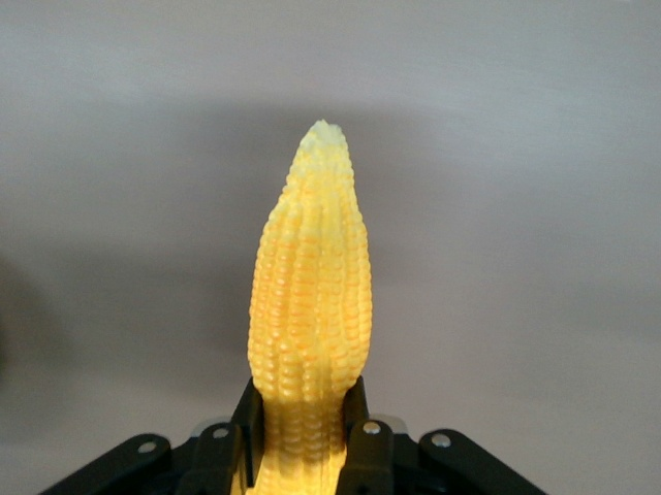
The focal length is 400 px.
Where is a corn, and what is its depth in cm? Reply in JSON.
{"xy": [311, 303], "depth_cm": 13.0}
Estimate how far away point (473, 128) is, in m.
0.268
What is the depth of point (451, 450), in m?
0.103
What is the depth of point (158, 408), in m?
0.395
